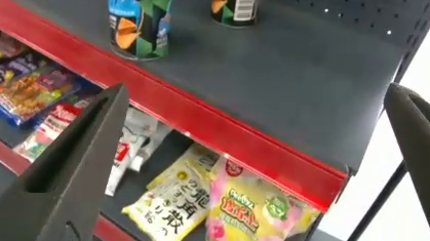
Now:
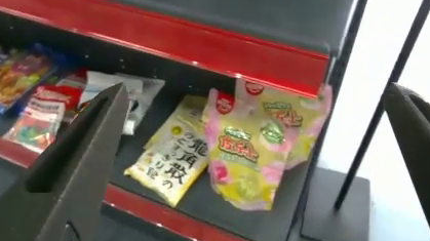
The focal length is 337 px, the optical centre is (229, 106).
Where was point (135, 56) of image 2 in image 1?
hidden
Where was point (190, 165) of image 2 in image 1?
[188, 215]
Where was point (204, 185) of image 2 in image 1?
[199, 238]
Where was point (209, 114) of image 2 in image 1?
[217, 172]
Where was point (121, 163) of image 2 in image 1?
[121, 199]
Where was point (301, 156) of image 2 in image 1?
[300, 228]
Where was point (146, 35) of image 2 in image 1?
[172, 110]
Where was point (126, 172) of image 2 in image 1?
[124, 210]
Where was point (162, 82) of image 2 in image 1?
hidden
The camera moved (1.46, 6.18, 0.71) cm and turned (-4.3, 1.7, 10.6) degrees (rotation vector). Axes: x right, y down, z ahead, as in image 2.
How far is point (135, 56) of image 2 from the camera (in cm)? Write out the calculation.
Same point in image 1: hidden, so can't triangulate
Depth by eye ≈ 84.6 cm
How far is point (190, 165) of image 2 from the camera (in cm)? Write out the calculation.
Same point in image 1: (188, 215)
Lens distortion: small
With the camera's turn undone = (188, 215) rotated by (4.3, -1.7, -10.6) degrees = (197, 195)
Parallax in y = 195 - 165 = 30 px
Pixels from centre = 195 - 106 = 89 px
Depth = (focal length · move down - pixels from centre · move ahead) / parallax = (337 · 6.18 - 89 · 0.71) / 30 = (2082.66 - 63.19) / 30 = 2019.47 / 30 = 67.3 cm
